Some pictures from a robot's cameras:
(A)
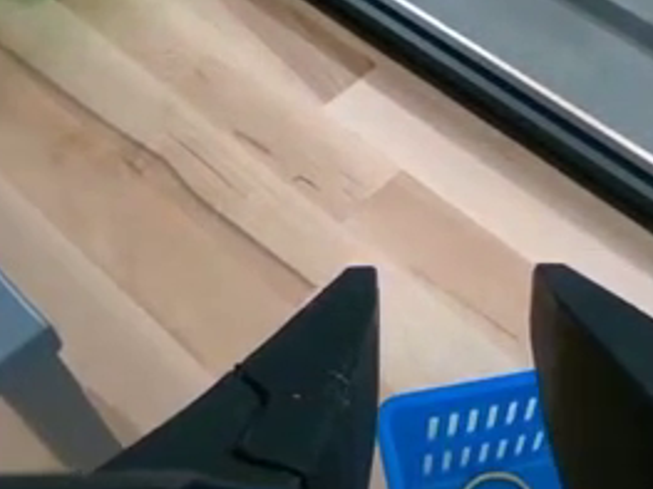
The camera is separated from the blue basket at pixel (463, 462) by 30 cm.
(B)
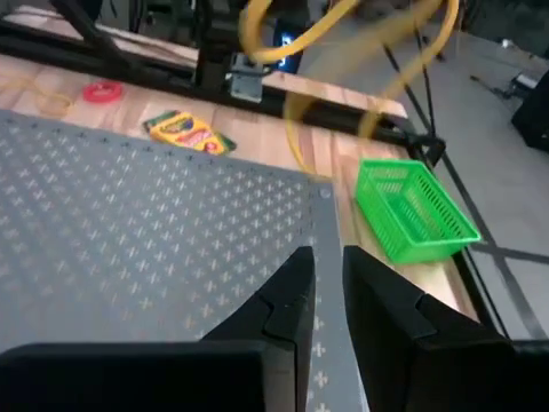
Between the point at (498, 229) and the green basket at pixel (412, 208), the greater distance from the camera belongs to the point at (498, 229).
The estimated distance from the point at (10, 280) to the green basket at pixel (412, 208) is 48 cm.
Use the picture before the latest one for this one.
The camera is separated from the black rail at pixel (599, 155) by 38 cm.
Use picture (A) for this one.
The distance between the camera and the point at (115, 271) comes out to 36 cm.
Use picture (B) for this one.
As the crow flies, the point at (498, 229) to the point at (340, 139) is 183 cm.
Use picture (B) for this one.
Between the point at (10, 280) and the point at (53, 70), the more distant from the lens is the point at (53, 70).
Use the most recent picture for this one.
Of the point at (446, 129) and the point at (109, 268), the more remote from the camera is the point at (446, 129).
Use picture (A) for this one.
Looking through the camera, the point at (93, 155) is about 39 cm away.
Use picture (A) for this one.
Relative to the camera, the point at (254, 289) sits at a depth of 35 cm.
